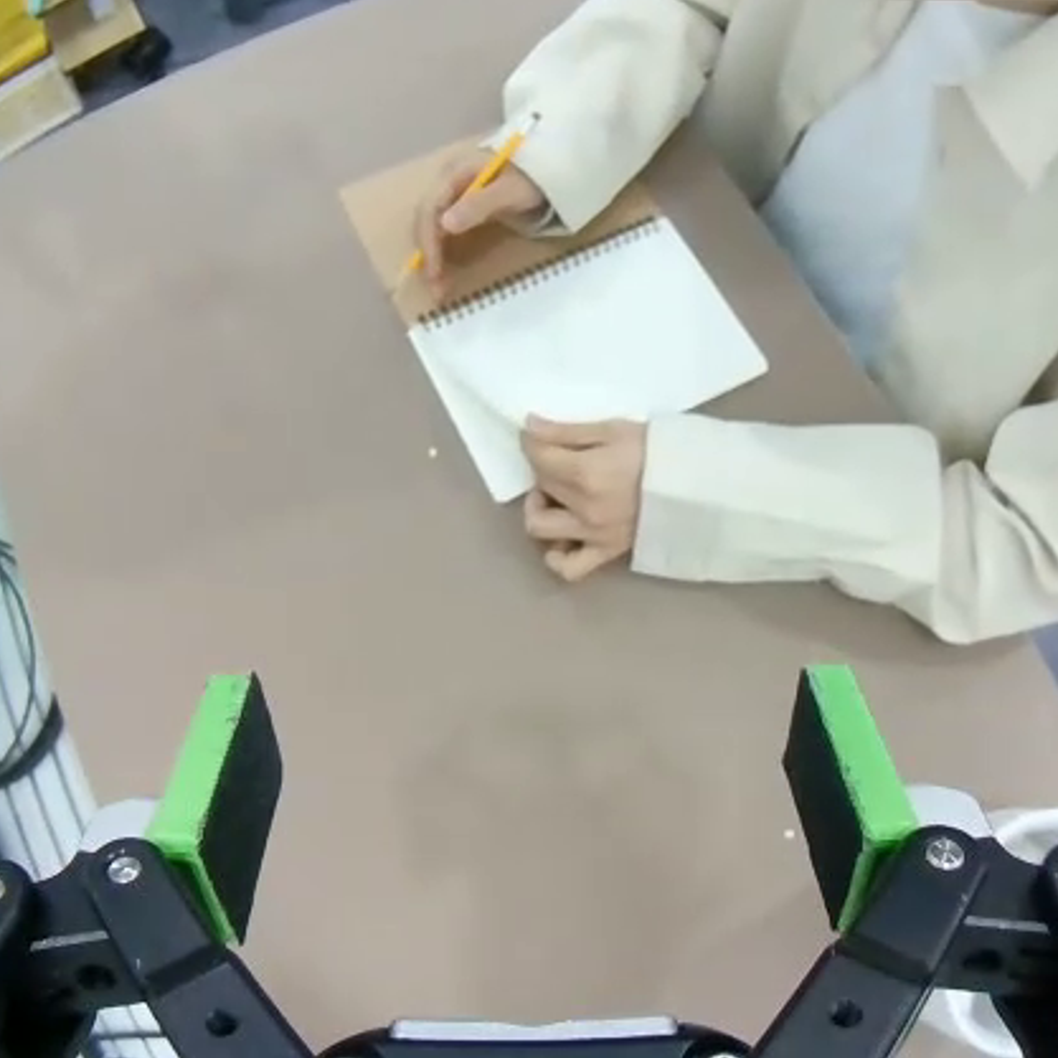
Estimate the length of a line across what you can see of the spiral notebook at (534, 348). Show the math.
Actual size ≈ 20.6 cm
Opposite edges: (440, 396), (698, 267)
Apparent size = √((698 − 440)² + (396 − 267)²) = 288 px
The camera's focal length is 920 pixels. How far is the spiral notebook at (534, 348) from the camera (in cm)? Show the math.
Distance = focal length × actual size / apparent size = 920 × 20.6 / 288 = 65.8 cm
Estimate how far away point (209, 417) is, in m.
0.587
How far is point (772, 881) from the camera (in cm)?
51.1
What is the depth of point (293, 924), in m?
0.482
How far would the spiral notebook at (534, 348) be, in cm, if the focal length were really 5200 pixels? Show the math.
Distance = focal length × actual size / apparent size = 5200 × 20.6 / 288 = 371.9 cm
